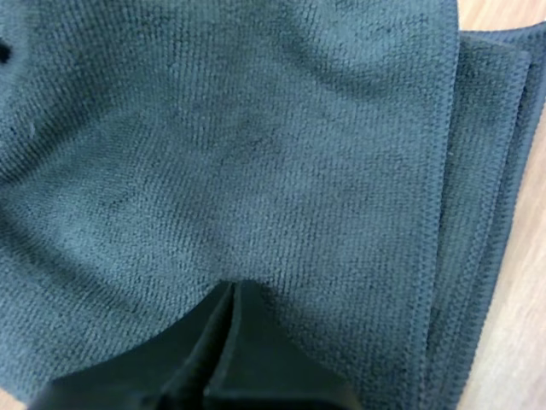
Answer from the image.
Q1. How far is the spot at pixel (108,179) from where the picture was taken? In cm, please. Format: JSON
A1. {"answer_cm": 12.5}

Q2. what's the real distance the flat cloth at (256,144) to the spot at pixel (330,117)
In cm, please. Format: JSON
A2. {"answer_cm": 2.8}

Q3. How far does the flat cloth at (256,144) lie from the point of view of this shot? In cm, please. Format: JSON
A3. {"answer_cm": 12.0}

